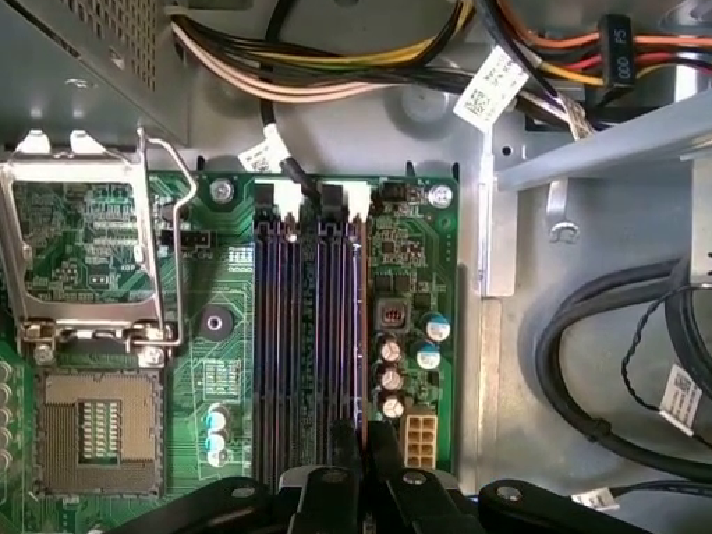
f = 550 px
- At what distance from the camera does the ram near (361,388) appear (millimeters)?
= 171
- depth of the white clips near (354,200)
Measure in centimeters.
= 16.6
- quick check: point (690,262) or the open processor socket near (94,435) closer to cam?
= point (690,262)
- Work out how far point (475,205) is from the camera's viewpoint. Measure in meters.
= 0.195
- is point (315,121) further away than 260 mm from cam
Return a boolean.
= False
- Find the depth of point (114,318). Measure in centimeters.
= 17.1
